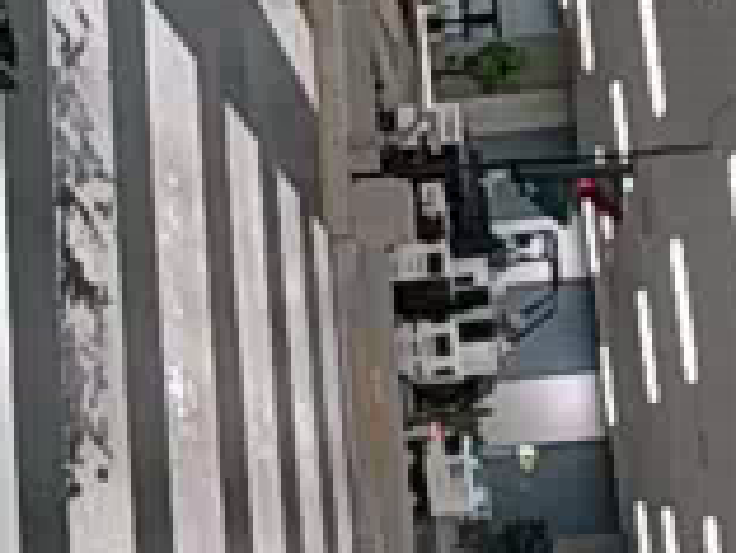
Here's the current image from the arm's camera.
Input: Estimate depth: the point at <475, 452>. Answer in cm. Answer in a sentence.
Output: The camera sees the point at <475, 452> at a depth of 974.4 cm.
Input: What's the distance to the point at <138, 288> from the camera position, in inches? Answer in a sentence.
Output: In camera coordinates, the point at <138, 288> has a depth of 119.9 in.
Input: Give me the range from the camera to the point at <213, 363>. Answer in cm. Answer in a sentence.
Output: The z-distance from the camera to the point at <213, 363> is 373.5 cm.
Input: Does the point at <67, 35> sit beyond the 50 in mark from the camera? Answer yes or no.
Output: Yes.
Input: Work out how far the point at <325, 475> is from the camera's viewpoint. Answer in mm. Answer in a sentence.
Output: Along the camera's viewing axis, the point at <325, 475> is 5668 mm out.
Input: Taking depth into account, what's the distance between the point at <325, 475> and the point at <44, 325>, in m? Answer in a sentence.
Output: The segment joining the point at <325, 475> and the point at <44, 325> has a length of 3.467 m.
